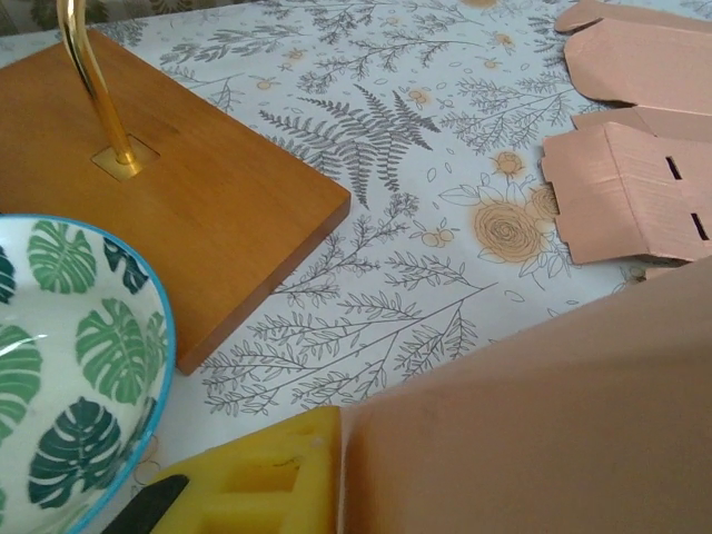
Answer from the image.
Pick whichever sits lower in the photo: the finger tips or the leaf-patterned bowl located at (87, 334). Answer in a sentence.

The finger tips are lower in the photo.

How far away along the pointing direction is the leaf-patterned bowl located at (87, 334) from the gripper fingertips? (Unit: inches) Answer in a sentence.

The approach-axis offset between the TCP and the leaf-patterned bowl located at (87, 334) is 3.2 in.

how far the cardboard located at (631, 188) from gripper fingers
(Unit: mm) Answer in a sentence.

The distance separating the cardboard located at (631, 188) from the fingertips is 238 mm.

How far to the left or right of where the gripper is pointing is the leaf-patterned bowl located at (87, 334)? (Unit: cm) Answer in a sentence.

To line the gripper up with the leaf-patterned bowl located at (87, 334), it needs to move 11.6 cm left.

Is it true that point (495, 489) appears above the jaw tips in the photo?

No.

